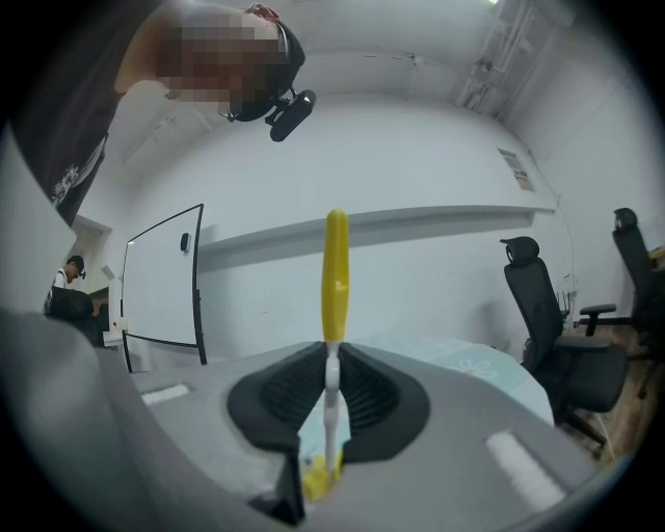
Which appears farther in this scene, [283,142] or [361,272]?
[283,142]

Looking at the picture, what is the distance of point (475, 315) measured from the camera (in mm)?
902

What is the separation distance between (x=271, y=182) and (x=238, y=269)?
0.694m

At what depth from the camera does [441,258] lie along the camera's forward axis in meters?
1.011

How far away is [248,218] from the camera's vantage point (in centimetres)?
97.6

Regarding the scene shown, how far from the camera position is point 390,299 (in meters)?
0.968

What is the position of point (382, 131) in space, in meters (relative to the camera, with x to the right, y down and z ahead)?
(0.425, -1.150, 1.104)

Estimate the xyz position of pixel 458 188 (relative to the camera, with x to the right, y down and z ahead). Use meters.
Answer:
(0.960, -0.570, 0.954)

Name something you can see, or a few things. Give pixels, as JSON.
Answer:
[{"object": "brush", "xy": [336, 275]}]

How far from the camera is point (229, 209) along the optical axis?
100.8cm

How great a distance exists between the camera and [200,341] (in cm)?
69.2

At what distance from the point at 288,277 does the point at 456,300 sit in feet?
3.949

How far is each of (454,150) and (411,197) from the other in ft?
2.787

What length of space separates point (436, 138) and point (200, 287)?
249.5 cm

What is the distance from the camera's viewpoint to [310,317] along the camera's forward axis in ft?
3.180

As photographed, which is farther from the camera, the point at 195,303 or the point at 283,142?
the point at 283,142

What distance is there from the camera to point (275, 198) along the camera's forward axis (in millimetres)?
993
